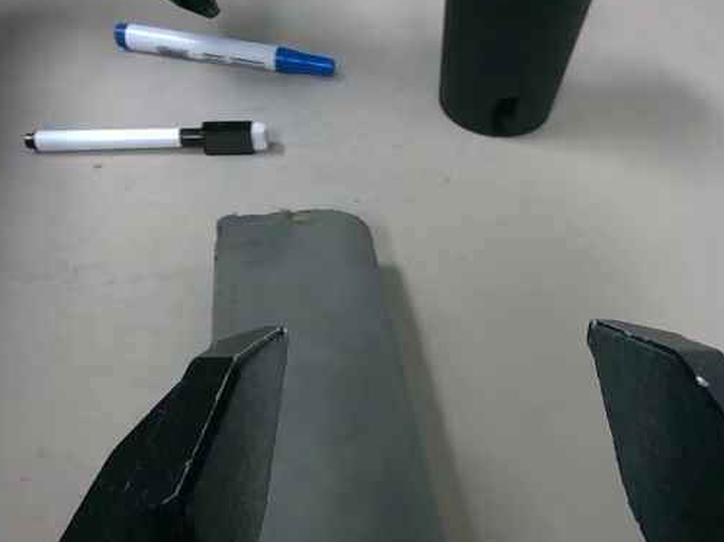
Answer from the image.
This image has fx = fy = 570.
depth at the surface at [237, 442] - 7.4 cm.
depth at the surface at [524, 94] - 24.0 cm.
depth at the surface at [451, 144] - 25.2 cm.
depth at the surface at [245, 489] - 7.7 cm.
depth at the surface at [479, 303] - 19.5 cm.
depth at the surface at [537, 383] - 17.3 cm.
